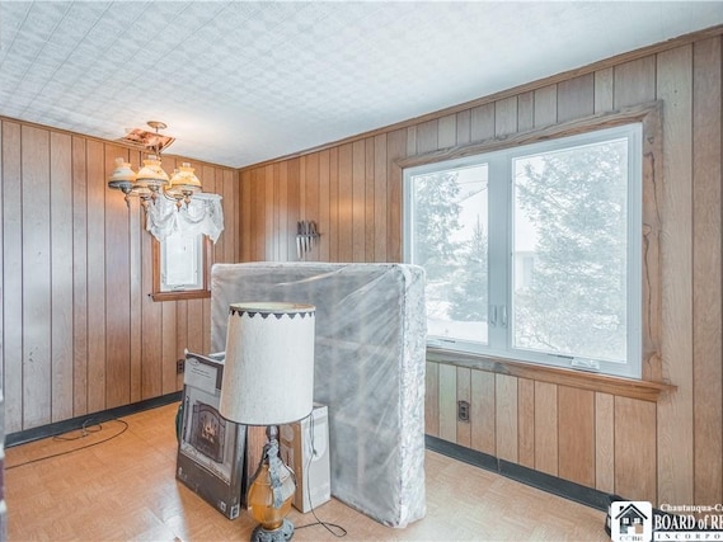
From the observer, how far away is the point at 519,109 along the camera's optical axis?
2471 mm

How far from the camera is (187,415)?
2.50 meters

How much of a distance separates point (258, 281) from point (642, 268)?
2.19 metres

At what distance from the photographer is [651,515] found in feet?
6.55

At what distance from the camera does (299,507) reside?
2.16 meters

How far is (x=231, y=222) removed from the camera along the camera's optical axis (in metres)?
4.45

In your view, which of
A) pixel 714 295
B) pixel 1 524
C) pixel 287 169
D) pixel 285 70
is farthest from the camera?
pixel 287 169

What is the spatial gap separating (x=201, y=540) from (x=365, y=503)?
813 millimetres

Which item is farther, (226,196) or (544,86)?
(226,196)

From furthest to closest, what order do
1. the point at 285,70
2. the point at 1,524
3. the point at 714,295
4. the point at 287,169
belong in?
the point at 287,169, the point at 285,70, the point at 714,295, the point at 1,524

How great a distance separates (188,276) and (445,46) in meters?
3.19

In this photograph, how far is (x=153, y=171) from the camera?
8.86 feet

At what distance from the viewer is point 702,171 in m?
1.89

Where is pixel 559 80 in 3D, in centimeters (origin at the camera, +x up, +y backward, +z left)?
(109, -230, -113)

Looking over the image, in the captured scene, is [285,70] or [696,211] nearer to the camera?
[696,211]

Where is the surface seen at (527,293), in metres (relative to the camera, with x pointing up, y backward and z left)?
(-0.14, -2.46, -1.01)

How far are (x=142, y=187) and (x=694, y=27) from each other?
10.4ft

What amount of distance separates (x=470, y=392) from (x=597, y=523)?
922 millimetres

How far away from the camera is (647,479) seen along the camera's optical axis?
2.05 meters

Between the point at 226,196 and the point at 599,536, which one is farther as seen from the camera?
the point at 226,196

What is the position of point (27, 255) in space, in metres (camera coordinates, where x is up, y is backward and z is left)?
(0.11, -3.07, 2.50)

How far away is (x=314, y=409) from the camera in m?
2.21

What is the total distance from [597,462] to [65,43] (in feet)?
11.5
